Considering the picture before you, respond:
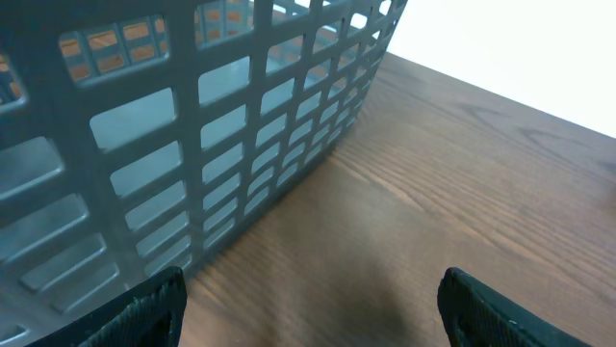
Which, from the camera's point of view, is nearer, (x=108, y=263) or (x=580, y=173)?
(x=108, y=263)

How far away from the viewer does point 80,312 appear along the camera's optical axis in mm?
131

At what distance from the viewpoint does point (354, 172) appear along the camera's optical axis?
33.8 centimetres

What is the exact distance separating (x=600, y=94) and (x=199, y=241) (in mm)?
603

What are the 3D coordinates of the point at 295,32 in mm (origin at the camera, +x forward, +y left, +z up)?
(138, 7, 62)

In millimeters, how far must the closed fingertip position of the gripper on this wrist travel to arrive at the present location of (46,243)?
84

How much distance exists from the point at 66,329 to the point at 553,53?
24.60 inches

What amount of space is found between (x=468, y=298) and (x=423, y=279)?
199 millimetres

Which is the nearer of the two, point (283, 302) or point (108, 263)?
point (108, 263)

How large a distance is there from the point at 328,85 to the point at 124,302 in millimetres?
168

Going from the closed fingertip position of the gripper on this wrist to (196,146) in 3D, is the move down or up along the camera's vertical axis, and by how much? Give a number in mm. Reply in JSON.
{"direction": "up", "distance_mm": 45}

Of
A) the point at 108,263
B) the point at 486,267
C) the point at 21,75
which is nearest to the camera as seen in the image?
the point at 21,75

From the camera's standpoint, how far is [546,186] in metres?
0.372

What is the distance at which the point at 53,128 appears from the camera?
7.9 centimetres

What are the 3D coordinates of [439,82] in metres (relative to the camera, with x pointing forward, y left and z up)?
(0.528, -0.219, 0.155)

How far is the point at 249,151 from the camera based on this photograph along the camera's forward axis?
167 mm

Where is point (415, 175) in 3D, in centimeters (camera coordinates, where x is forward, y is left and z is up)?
(35.0, -11.7, -0.2)

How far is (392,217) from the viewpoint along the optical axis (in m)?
0.301

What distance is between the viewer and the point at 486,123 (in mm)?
452

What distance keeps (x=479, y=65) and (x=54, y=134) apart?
600mm

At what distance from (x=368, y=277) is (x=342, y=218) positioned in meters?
0.060

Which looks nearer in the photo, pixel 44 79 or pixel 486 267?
pixel 44 79

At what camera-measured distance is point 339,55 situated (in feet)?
0.626

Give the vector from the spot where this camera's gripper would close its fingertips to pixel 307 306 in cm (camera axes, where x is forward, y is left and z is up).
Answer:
(13.4, 0.1, -6.4)

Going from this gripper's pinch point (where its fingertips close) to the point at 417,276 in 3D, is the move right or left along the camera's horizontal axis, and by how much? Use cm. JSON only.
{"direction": "right", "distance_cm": 9.1}

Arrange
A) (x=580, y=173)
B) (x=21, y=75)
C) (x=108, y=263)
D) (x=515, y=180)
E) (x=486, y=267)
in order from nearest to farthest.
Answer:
(x=21, y=75) → (x=108, y=263) → (x=486, y=267) → (x=515, y=180) → (x=580, y=173)

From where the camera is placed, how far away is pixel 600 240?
1.056ft
